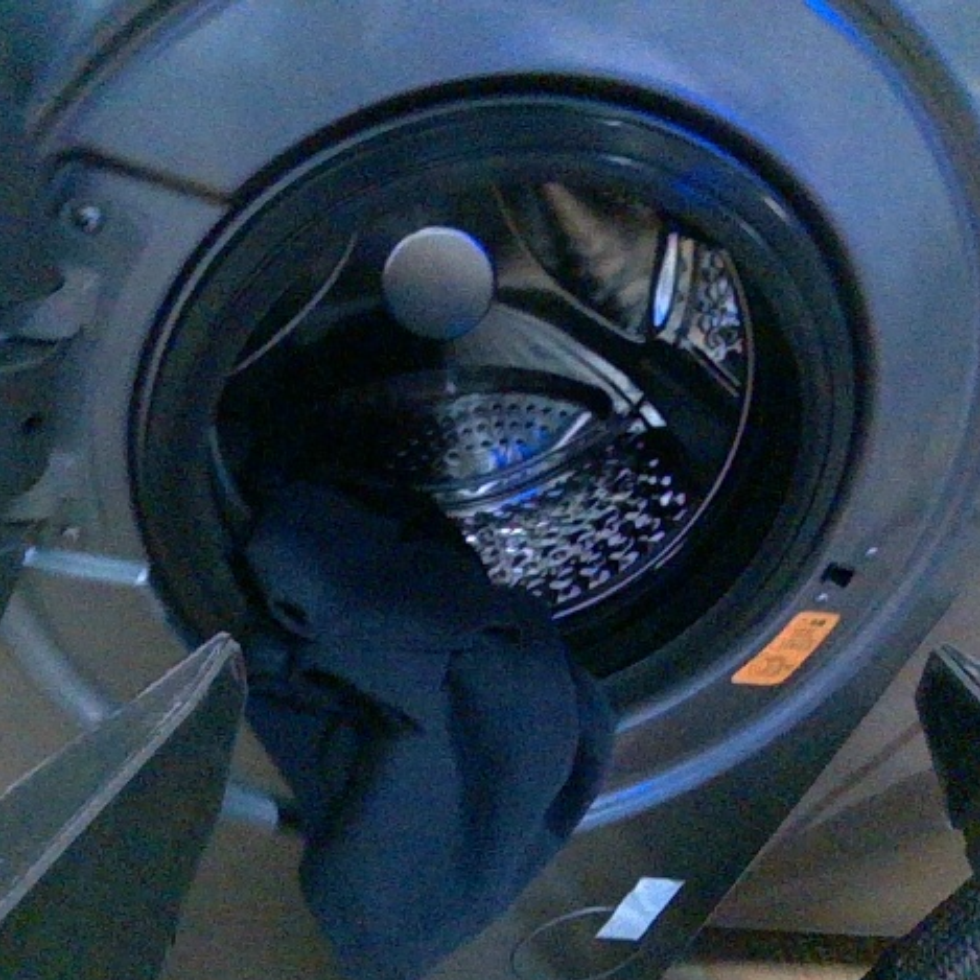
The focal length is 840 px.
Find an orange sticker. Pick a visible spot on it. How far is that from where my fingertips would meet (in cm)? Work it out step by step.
Where the fingertips would meet: pixel (581, 665), depth ≈ 10.2 cm
Orange sticker: pixel (805, 632), depth ≈ 49.9 cm
Ahead = object depth - fingertip depth = 49.9 - 10.2 = 39.7 cm
Right of the fingertips ≈ 17.5 cm
Down from the fingertips ≈ 5.2 cm
Distance = √(ahead² + right² + down²) = √(39.7² + 17.5² + 5.2²) = 43.7 cm
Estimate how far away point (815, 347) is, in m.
0.397
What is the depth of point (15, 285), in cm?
27.1
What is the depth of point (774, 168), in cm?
34.1
